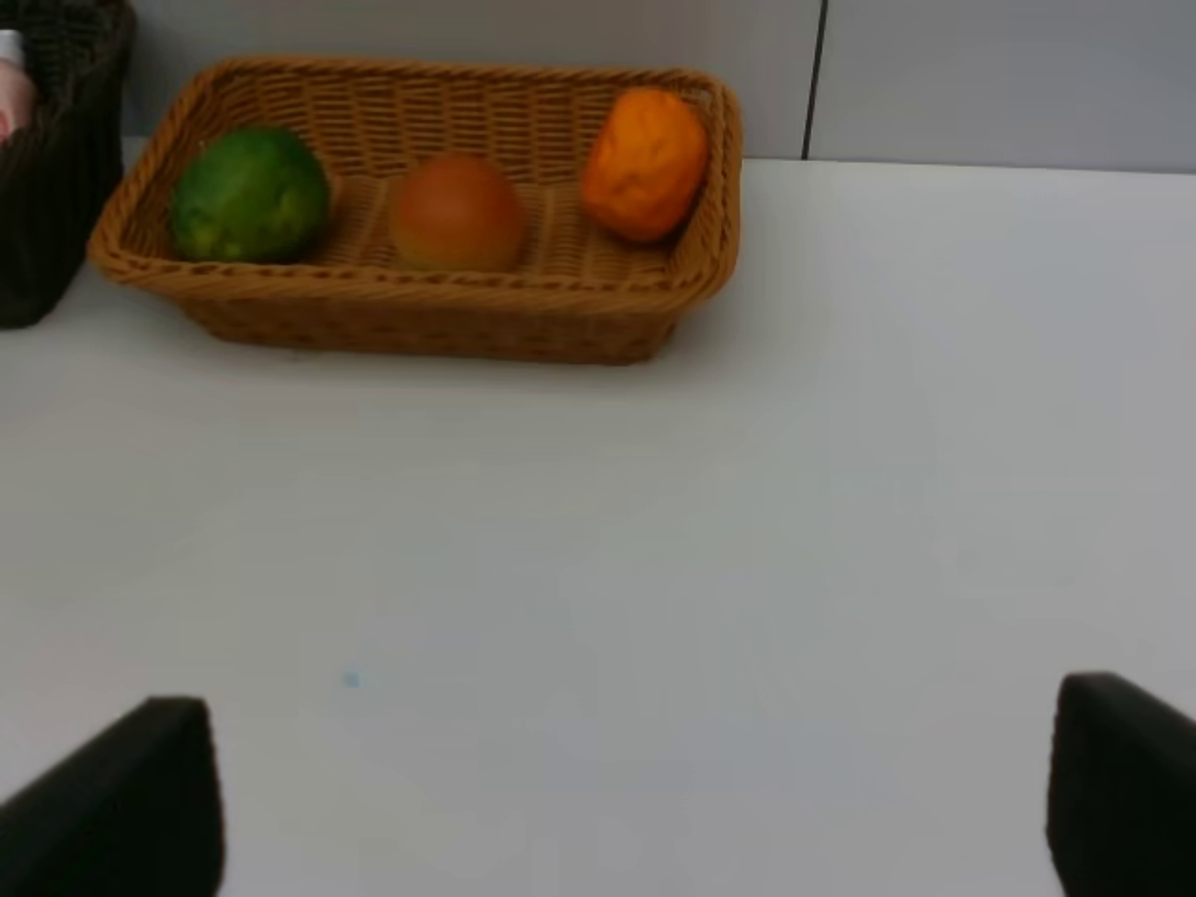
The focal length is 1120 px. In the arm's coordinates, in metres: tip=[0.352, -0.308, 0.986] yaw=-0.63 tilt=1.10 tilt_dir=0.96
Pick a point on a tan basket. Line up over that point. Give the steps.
Tan basket: pixel (591, 298)
Where the gripper would land: below the picture
Offset right in the picture ~ -0.013 m
Offset up in the picture ~ 0.320 m
Picture right, in the arm's axes = (cos(yaw), sin(yaw)) = (cos(-0.63), sin(-0.63)) = (0.808, -0.589)
Picture up, in the arm's axes = (-sin(yaw), cos(yaw)) = (0.589, 0.808)
Move = offset right * picture right + offset up * picture up = -0.013 * (0.808, -0.589) + 0.320 * (0.589, 0.808) = (0.178, 0.266) m
New position = tip + move = (0.352, -0.308) + (0.178, 0.266) = (0.530, -0.042) m
Length of the move = sqrt(0.178**2 + 0.266**2) = 0.320 m
Lined up before the move (within 0.02 m)? 0.320 >= 0.02, so no
